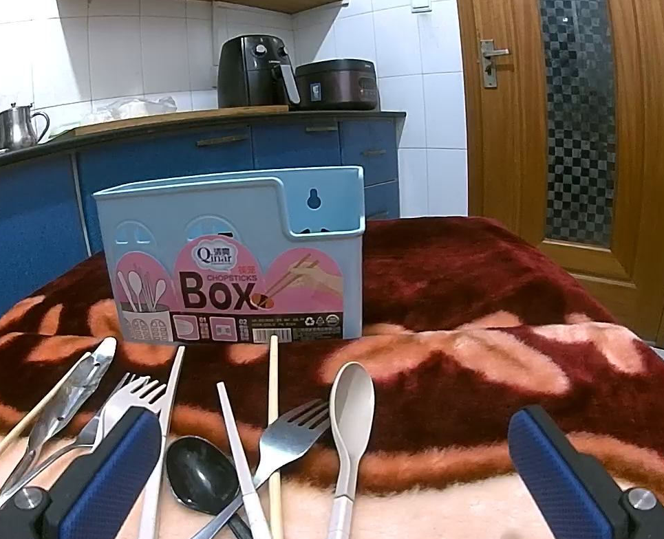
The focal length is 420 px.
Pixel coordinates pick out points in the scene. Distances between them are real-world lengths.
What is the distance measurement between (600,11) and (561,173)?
61.2cm

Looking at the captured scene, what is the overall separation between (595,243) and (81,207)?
1513mm

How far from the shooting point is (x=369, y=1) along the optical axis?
4.846 ft

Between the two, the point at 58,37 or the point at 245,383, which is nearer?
the point at 245,383

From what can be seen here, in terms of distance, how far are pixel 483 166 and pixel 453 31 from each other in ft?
1.716

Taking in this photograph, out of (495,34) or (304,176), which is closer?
(304,176)

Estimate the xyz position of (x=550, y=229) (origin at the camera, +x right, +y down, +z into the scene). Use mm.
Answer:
(776, -148, 1361)

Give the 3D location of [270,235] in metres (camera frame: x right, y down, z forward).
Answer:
(-0.038, -0.021, 0.258)

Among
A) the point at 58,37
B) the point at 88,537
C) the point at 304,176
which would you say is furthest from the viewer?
the point at 58,37

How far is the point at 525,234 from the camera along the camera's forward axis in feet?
4.647

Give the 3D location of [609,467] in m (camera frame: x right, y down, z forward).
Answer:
(0.118, 0.082, 0.136)

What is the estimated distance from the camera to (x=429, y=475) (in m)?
0.151

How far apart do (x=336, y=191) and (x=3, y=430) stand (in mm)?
280

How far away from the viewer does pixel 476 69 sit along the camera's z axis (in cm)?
132.5

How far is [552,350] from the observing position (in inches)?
8.96

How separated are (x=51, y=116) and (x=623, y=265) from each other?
191.4 cm

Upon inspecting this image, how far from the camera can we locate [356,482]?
0.499ft

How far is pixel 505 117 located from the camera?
1.328 m

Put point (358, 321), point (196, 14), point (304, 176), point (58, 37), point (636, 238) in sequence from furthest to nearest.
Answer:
point (196, 14)
point (636, 238)
point (58, 37)
point (304, 176)
point (358, 321)

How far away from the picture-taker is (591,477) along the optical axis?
0.221 ft

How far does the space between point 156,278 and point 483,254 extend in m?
0.295

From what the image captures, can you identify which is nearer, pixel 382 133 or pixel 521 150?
pixel 521 150

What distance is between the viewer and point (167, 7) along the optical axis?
1.219 meters
